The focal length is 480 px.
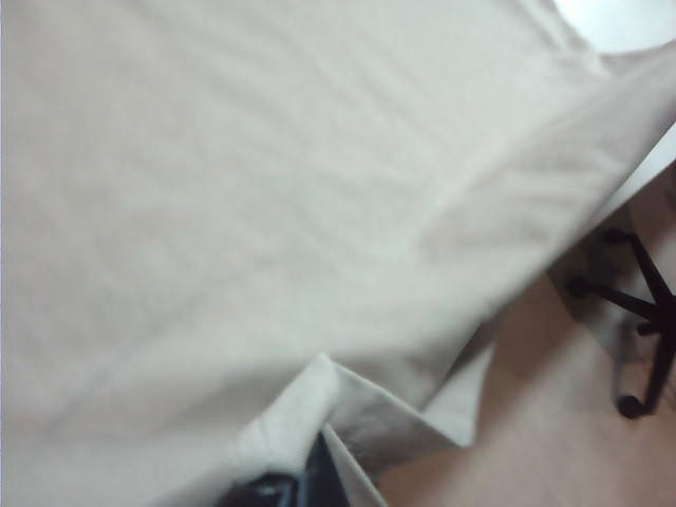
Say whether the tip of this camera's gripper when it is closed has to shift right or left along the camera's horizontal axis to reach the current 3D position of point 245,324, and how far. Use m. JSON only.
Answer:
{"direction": "left", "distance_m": 0.029}

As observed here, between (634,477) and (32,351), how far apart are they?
1.632 metres

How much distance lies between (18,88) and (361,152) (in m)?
0.139

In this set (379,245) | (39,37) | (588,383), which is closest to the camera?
(39,37)

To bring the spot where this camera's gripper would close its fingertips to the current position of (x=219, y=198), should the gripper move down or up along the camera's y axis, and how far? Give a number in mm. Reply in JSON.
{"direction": "up", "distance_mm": 60}

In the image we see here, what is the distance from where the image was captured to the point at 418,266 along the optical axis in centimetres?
22.3

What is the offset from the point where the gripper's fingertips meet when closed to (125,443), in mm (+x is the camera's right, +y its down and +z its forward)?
(-63, 23, 62)

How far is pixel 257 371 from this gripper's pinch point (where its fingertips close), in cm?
8.7

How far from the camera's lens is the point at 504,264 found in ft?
0.753

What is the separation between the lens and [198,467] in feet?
0.531

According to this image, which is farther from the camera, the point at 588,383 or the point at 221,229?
the point at 588,383

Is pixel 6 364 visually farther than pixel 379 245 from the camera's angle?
No

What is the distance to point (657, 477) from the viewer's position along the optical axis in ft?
4.636

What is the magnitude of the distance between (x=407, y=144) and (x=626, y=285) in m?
1.668

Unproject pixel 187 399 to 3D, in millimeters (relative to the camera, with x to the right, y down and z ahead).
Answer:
(-55, 50, 167)

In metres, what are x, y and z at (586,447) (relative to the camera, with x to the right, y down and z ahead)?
(0.646, 0.520, 1.300)

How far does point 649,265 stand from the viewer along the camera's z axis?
1532 millimetres

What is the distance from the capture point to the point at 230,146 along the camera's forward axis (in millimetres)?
197

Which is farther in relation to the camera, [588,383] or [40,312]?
[588,383]

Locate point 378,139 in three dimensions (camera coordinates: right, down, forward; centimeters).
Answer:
(1.6, -5.9, 24.4)

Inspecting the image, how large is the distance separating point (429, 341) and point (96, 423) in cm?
12.6

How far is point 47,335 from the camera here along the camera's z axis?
14.7 centimetres

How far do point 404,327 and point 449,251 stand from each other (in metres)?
0.049

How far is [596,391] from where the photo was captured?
139.4 centimetres

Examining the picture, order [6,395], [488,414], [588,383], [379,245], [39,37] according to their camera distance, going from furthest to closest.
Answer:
[588,383]
[488,414]
[379,245]
[39,37]
[6,395]

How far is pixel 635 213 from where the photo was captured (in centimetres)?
181.0

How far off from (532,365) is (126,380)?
1.297 metres
